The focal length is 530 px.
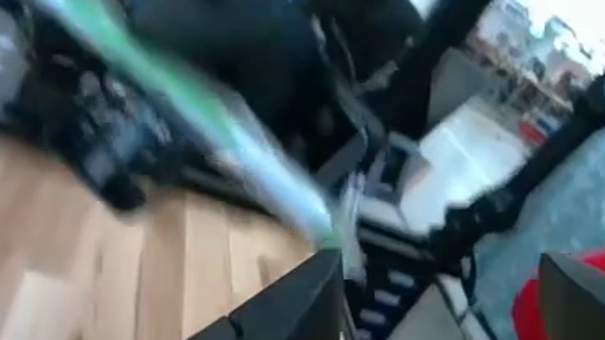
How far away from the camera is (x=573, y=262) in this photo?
8.7 cm

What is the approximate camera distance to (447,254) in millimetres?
849

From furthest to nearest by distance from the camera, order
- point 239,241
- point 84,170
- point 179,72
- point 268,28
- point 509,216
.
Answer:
point 509,216 > point 239,241 > point 84,170 > point 268,28 > point 179,72

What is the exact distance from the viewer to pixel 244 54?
213 millimetres

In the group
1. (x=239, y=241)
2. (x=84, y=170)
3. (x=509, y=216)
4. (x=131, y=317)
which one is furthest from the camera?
(x=509, y=216)

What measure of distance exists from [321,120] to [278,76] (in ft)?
0.145

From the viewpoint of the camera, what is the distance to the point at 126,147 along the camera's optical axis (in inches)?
10.27

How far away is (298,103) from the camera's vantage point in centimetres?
25.4

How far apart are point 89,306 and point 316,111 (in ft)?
1.031

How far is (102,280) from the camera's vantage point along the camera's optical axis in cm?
50.8

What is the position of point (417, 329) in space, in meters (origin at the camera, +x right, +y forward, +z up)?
(0.530, 2.362, -0.733)

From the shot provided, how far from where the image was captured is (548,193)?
2.519 metres

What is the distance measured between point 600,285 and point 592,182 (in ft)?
8.466

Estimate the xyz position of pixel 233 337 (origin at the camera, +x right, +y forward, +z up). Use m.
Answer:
(-0.009, 0.069, -0.021)

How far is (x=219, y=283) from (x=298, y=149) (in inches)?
13.65

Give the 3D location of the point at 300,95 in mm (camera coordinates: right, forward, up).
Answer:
(0, 249, 34)

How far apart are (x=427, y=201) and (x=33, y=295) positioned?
11.456 ft

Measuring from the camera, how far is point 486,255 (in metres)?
2.758

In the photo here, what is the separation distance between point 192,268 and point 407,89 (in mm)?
339

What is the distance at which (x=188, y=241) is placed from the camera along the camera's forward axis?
617mm

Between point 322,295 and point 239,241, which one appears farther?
point 239,241

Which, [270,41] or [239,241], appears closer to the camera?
[270,41]
